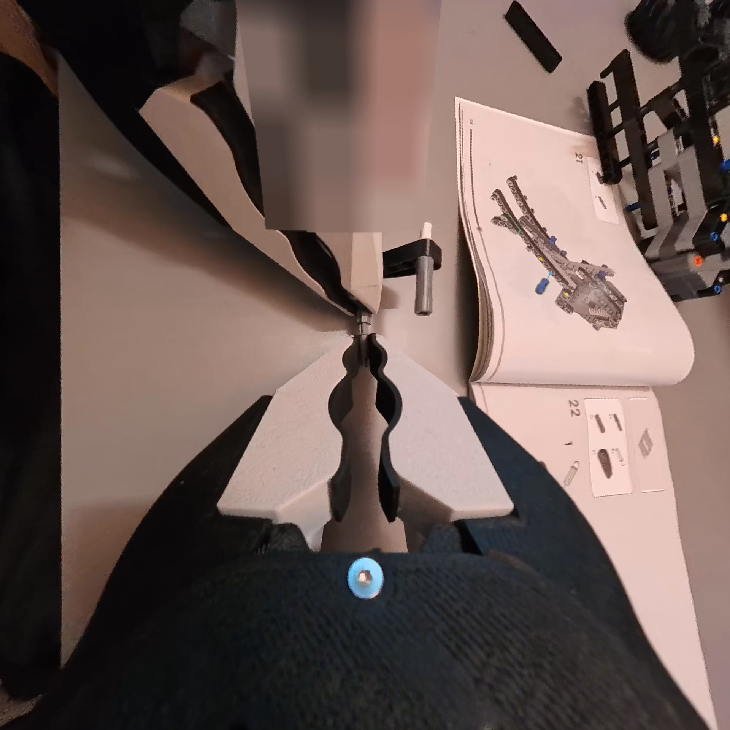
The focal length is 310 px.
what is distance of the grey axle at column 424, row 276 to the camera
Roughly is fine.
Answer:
5in.
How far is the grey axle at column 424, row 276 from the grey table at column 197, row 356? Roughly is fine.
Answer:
4in.
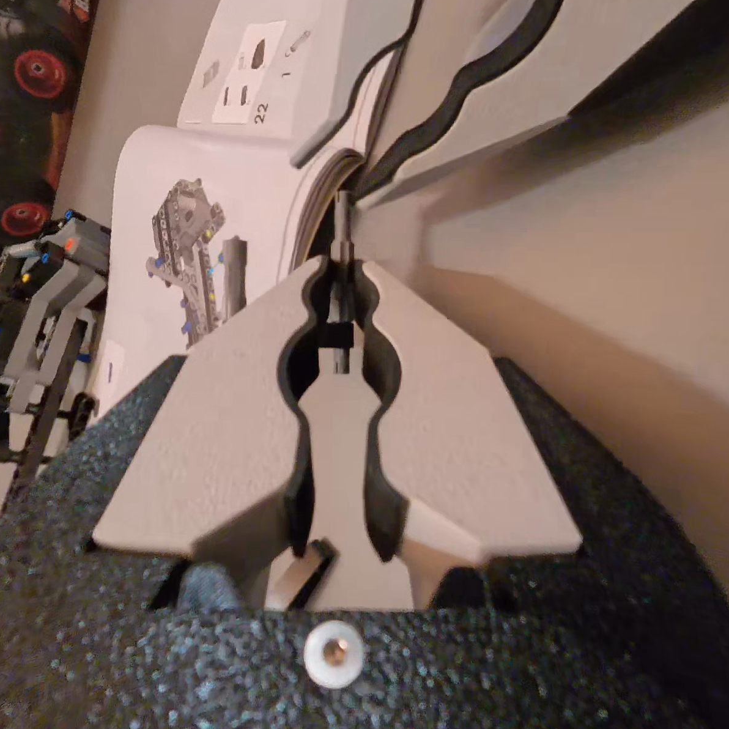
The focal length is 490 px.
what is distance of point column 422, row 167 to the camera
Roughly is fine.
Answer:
5in.
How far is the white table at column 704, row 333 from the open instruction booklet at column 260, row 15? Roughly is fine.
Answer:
9in.
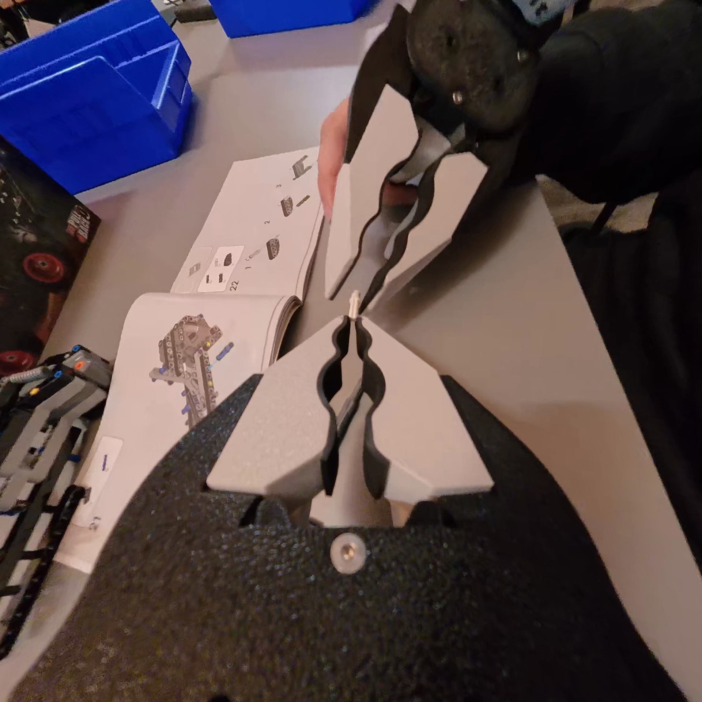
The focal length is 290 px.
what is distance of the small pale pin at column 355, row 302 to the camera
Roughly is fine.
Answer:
6in.
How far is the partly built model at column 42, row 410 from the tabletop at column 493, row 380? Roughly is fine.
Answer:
11in.
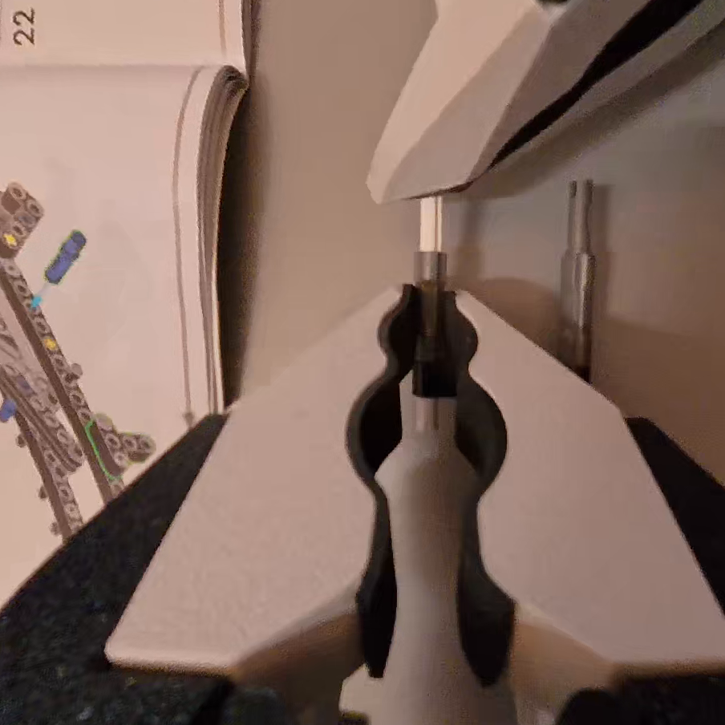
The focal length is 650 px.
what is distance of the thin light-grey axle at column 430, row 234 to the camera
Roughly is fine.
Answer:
6in.
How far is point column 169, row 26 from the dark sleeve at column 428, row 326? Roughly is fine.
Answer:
4in.
